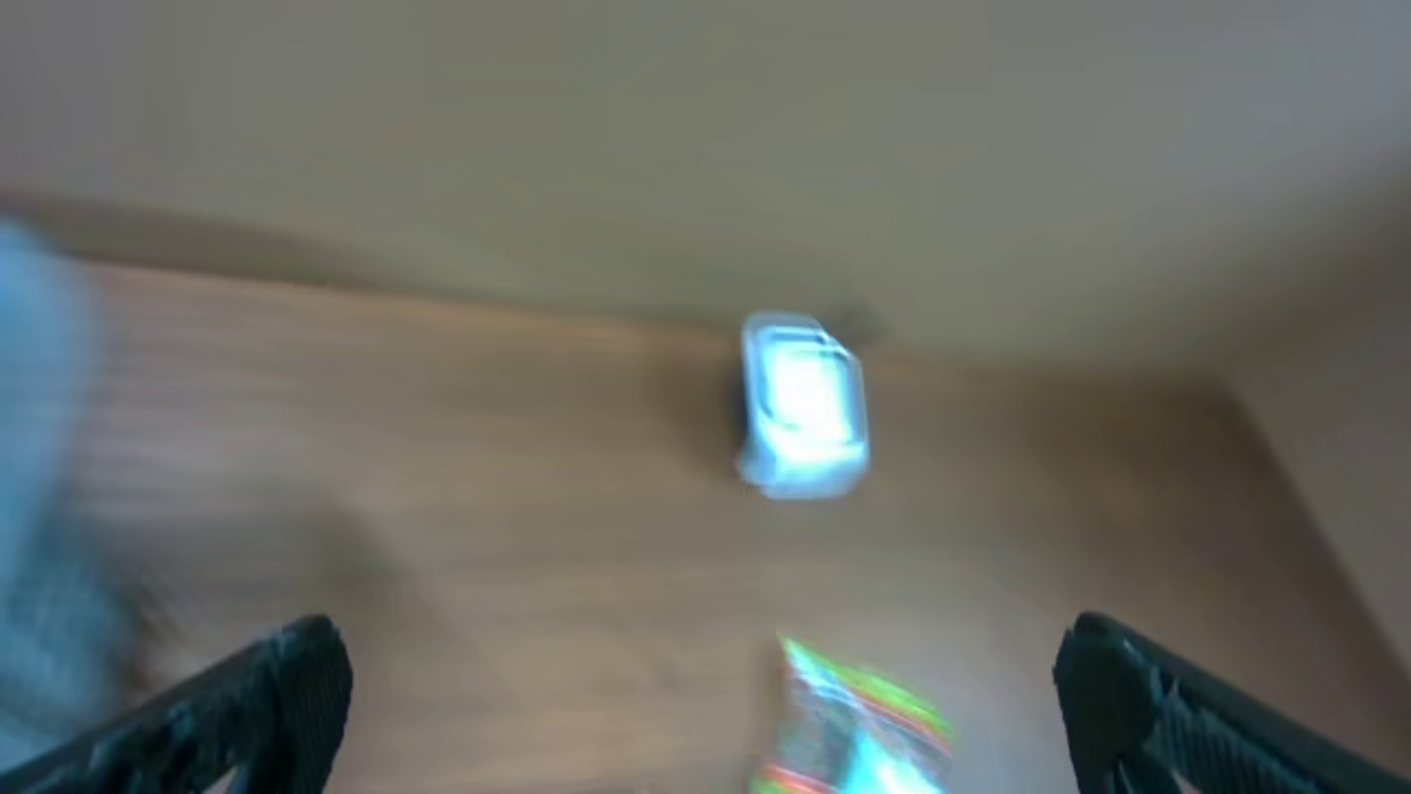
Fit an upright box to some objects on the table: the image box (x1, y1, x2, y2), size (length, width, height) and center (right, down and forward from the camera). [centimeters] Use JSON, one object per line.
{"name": "light blue plastic container", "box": [739, 313, 869, 498], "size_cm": [12.4, 11.7, 8.9], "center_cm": [8.1, 1.0, 63.0]}

